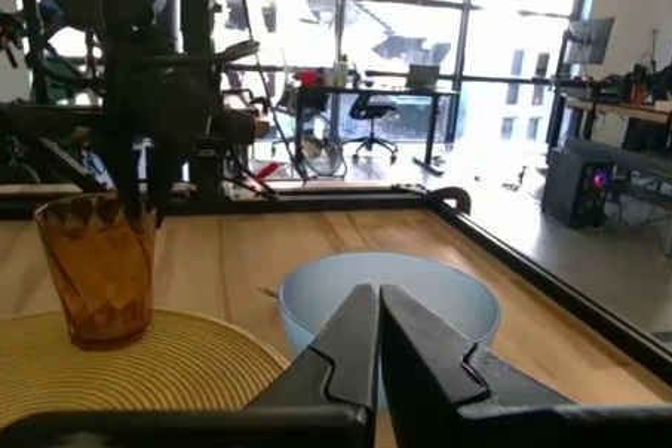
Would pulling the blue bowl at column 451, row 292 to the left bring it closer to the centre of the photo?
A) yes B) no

A

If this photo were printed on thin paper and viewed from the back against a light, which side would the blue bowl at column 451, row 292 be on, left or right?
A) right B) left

B

